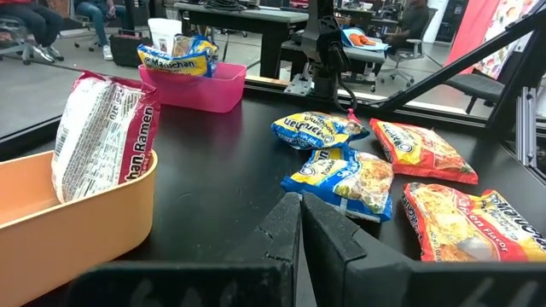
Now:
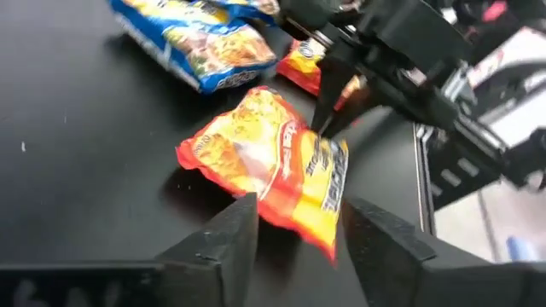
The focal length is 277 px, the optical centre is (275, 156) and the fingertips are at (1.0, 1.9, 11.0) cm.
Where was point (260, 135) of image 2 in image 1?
[460, 228]
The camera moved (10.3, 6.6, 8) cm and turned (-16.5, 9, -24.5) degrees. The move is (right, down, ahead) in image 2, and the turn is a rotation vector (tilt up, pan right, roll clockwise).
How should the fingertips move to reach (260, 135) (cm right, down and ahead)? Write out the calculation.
Same point in image 1: (460, 228)
Lens distortion: small
Without the rotation = (460, 228) rotated by (16.5, -9, 24.5) degrees = (371, 198)
Disparity in x = 371 - 260 = 111 px
Pixels from centre = 371 - 275 = 96 px
Depth = (focal length · move right - pixels from centre · move ahead) / disparity = (277 · 10.3 - 96 · 8) / 111 = (2853.1 - 768) / 111 = 2085.1 / 111 = 18.8 cm
Right of the camera = (x - centre x) · depth / focal length = (260 - 275) · 18.8 / 277 = -1.0 cm
Down from the camera = (y - centre y) · depth / focal length = (135 - 156) · 18.8 / 277 = -1.4 cm
Offset = (right, down, depth) - fingertips = (-1.0, -1.4, 18.8) - (1.0, 1.9, 11.0) = (-2.0, -3.3, 7.8) cm
Would the fingertips close on that exact spot? no
